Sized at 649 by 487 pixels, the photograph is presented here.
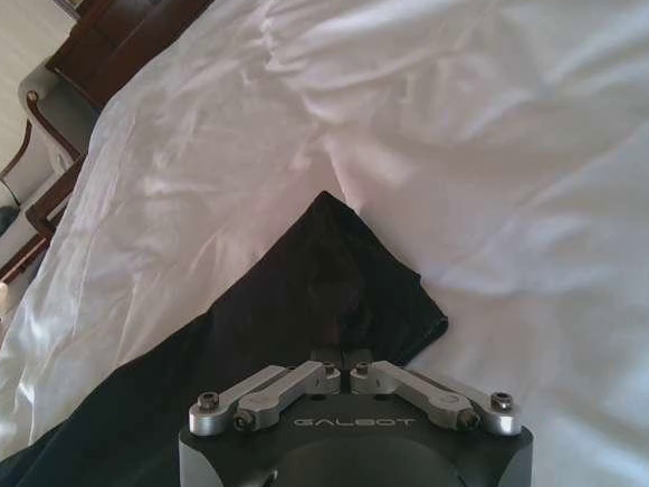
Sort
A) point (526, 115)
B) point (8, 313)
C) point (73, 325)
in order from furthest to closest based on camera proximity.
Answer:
1. point (8, 313)
2. point (73, 325)
3. point (526, 115)

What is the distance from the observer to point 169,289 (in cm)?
46.9

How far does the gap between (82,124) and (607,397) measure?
3360mm

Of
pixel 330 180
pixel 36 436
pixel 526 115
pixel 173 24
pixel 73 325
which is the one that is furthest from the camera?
pixel 173 24

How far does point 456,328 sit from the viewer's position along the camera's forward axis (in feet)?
0.784

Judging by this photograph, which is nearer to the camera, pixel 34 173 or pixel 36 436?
pixel 36 436

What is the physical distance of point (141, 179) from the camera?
0.753 metres

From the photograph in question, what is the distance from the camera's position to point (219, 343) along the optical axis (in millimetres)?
355

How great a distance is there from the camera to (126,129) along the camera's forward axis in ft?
3.463

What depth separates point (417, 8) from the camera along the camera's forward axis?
0.478 m

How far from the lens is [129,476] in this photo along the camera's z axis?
31.8cm

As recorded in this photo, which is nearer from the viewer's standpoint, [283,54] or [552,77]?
[552,77]

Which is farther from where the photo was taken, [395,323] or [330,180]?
[330,180]

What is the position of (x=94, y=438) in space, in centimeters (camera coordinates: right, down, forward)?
(-19.6, 16.6, 36.3)

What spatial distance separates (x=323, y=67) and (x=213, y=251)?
269mm

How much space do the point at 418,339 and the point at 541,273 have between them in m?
0.072

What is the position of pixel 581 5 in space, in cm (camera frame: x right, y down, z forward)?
(17.7, -16.5, 30.8)

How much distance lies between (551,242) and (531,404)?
0.085 m

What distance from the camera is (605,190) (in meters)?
0.228

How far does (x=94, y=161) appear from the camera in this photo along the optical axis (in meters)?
1.190

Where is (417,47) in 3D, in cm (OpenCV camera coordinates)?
(9.1, -19.3, 43.6)

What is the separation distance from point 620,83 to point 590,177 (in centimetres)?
6.6
